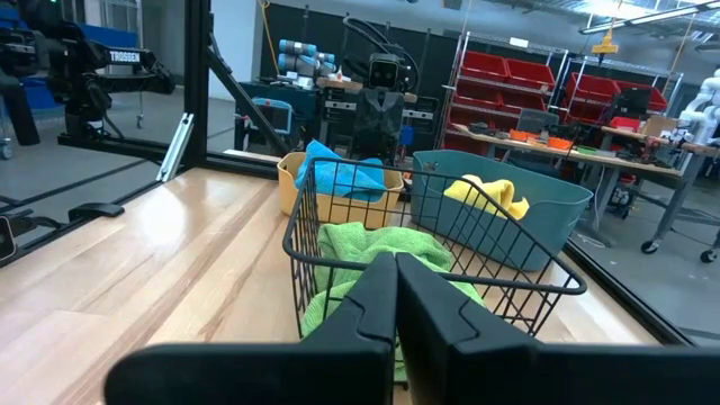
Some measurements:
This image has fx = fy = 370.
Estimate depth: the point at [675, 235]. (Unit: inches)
137.6
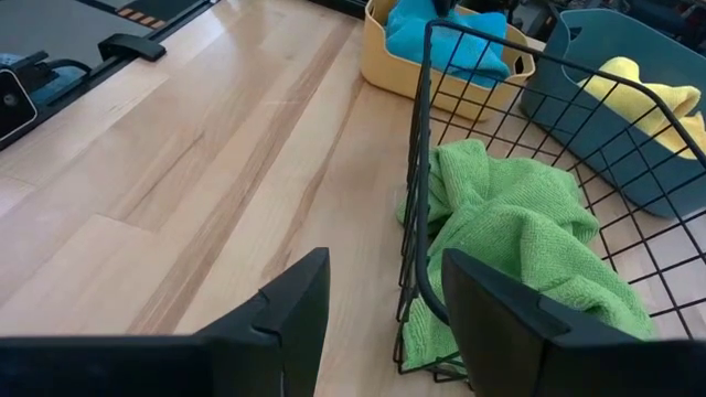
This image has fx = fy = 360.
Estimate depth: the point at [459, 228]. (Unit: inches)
9.7
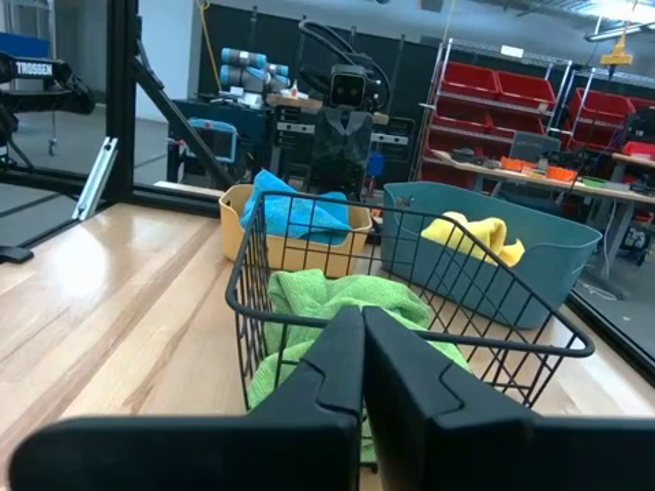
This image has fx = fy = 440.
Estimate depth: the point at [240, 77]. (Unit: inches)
98.2
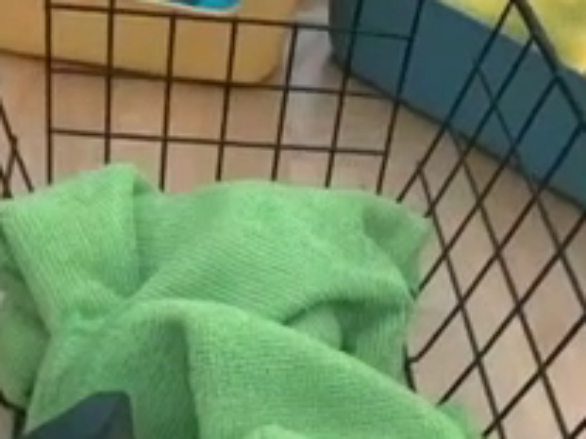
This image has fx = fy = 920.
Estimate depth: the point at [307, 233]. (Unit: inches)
11.6
